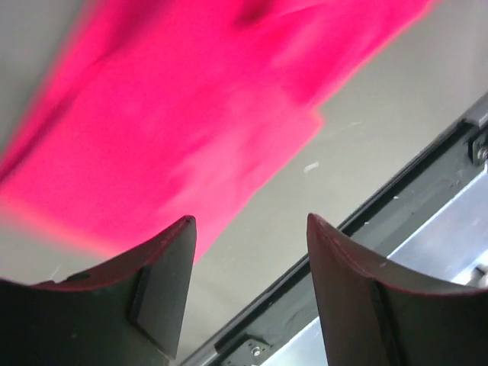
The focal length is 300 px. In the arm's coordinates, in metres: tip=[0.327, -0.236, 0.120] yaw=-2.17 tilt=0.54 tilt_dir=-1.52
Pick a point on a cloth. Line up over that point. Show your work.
Cloth: pixel (173, 104)
Going straight down, the gripper lands at: (200, 154)
Offset right in the image ≈ -0.014 m
Offset up in the image ≈ 0.036 m
Image right, in the arm's axes = (cos(yaw), sin(yaw)) = (cos(-2.17), sin(-2.17)) = (-0.564, -0.826)
Image up, in the arm's axes = (-sin(yaw), cos(yaw)) = (0.826, -0.564)
Move = offset right × image right + offset up × image up = -0.014 × (-0.564, -0.826) + 0.036 × (0.826, -0.564) = (0.038, -0.009) m
New position = tip + move = (0.327, -0.236) + (0.038, -0.009) = (0.365, -0.245) m
Distance to move = √(0.038² + (-0.009)²) = 0.039 m
Lined up to begin with (within 0.02 m)? 0.039 ≥ 0.02, so no
